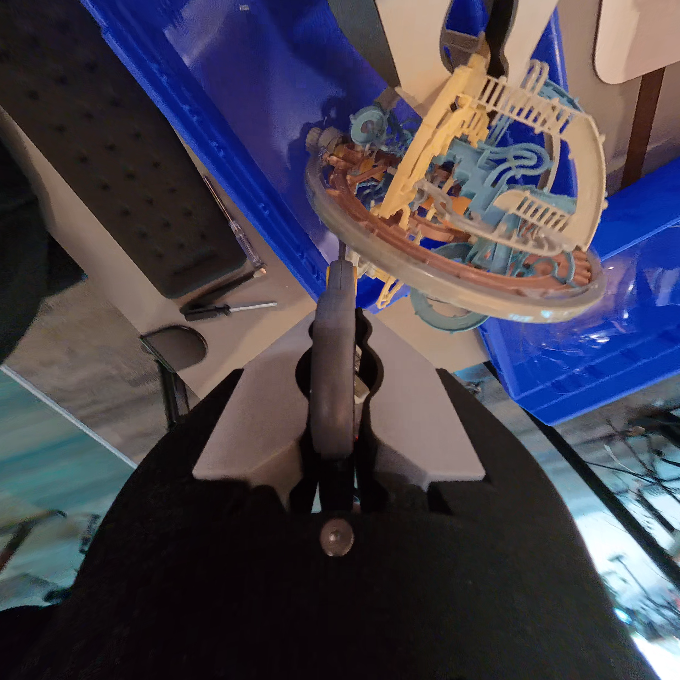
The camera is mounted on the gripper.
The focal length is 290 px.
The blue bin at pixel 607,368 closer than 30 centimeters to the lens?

No

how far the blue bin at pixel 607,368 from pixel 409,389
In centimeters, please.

About 43.8 centimeters

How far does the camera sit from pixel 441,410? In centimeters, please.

About 7.9 centimeters

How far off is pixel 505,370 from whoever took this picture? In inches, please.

About 14.9 inches

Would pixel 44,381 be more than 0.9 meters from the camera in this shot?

Yes

